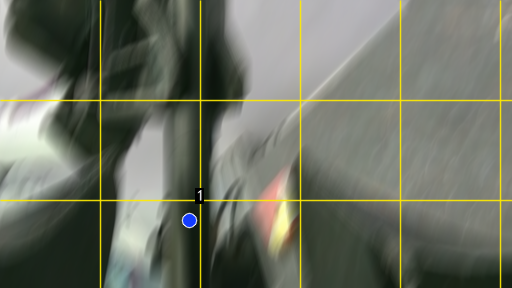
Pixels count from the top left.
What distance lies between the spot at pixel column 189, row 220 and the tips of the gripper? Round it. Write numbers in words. Two centimetres.
